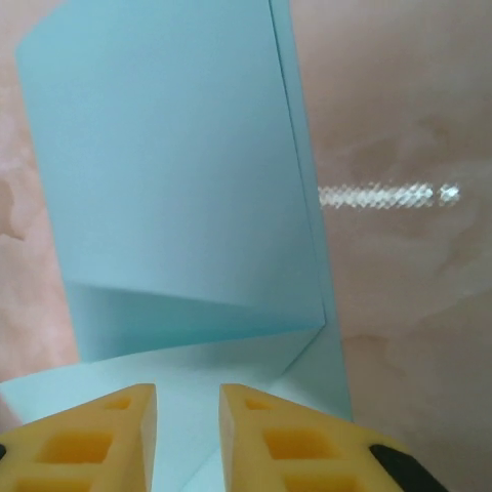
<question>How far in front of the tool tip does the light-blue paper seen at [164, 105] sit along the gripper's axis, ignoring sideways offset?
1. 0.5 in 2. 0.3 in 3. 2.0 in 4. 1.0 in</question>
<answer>3. 2.0 in</answer>
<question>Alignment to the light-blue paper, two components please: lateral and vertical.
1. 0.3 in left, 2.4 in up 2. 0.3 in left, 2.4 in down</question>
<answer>1. 0.3 in left, 2.4 in up</answer>
